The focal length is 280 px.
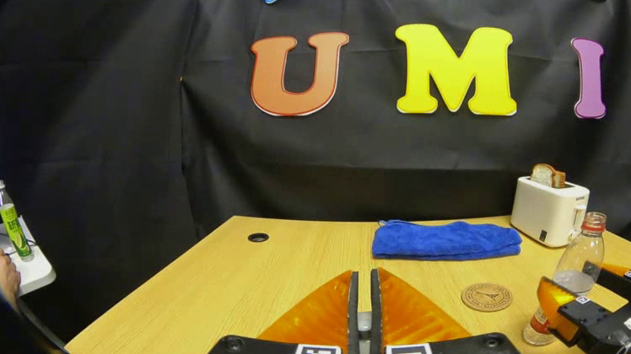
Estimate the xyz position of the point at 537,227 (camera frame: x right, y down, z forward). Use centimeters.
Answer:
(51.5, 15.0, 46.9)

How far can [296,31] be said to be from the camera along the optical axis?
733 millimetres

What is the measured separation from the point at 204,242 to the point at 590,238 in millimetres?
737

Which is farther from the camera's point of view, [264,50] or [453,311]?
[264,50]

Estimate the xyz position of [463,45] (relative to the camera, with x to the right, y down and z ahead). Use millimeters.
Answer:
(399, -419, 586)

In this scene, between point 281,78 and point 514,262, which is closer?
point 514,262

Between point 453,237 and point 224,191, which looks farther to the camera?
point 224,191

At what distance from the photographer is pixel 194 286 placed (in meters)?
0.424

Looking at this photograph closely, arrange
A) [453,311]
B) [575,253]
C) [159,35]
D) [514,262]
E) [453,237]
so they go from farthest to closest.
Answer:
[159,35] > [453,237] > [514,262] > [453,311] > [575,253]

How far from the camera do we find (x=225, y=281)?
450mm

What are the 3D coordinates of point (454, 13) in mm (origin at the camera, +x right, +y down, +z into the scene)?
(382, -546, 574)

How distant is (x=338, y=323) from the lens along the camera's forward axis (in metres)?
0.081

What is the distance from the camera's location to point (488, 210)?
659mm

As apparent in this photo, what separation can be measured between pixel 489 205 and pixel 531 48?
564 millimetres

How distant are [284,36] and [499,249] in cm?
89.4

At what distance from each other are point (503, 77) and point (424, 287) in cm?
64.7

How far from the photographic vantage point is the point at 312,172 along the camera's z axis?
0.756 metres

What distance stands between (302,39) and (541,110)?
757 millimetres

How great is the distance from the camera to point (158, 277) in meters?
0.430

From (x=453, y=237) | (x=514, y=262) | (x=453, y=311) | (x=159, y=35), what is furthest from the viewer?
(x=159, y=35)

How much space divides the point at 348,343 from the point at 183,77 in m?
0.983

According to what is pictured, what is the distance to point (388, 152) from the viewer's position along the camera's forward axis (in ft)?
2.258

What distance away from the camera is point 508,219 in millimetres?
628
